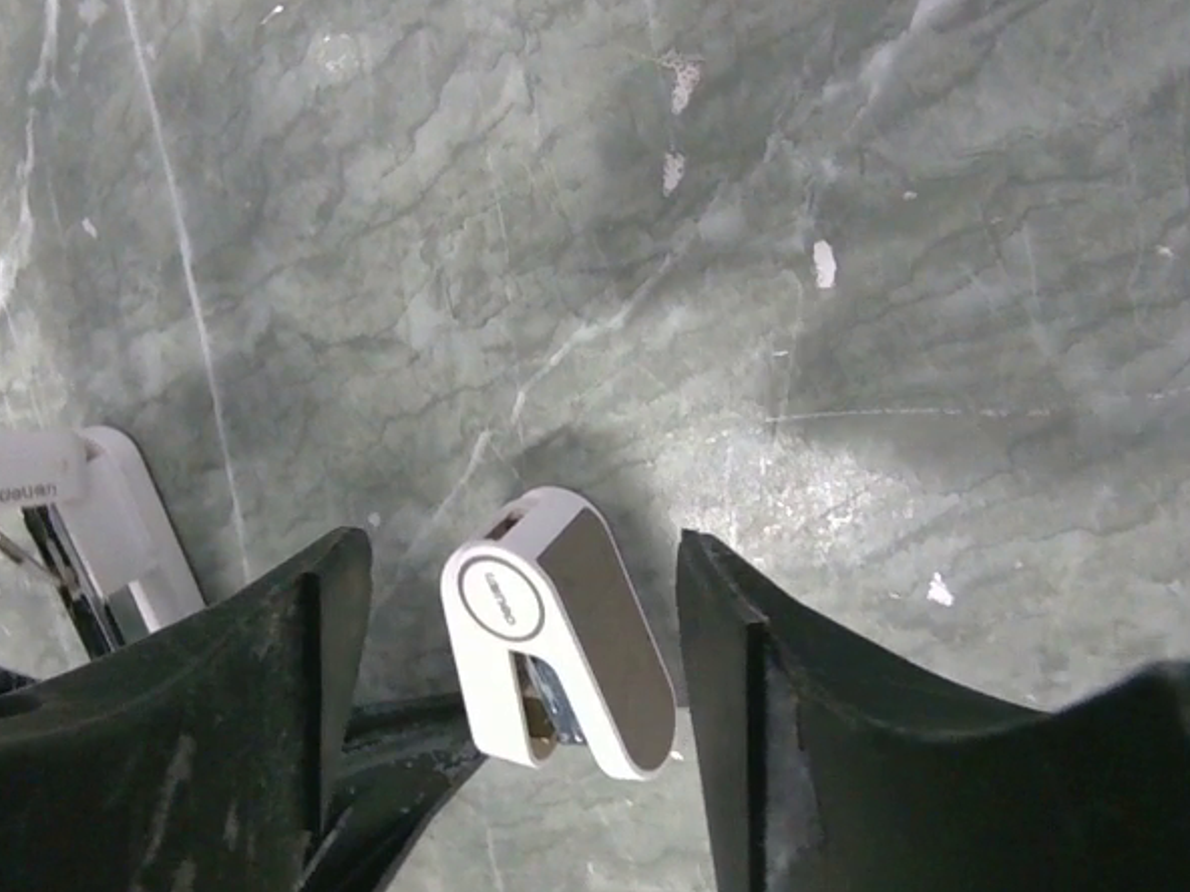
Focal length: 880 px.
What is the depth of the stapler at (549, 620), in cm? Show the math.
Real size ≈ 5.7 cm
Opposite edges: (519, 497), (581, 744)
Size in pixels = √((581 − 519)² + (744 − 497)²) = 255 px
Depth = focal length × real size ÷ size in pixels = 880 × 5.7 ÷ 255 = 19.7 cm
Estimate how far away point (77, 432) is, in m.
0.244
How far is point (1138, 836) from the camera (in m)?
0.040
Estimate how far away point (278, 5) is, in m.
0.180
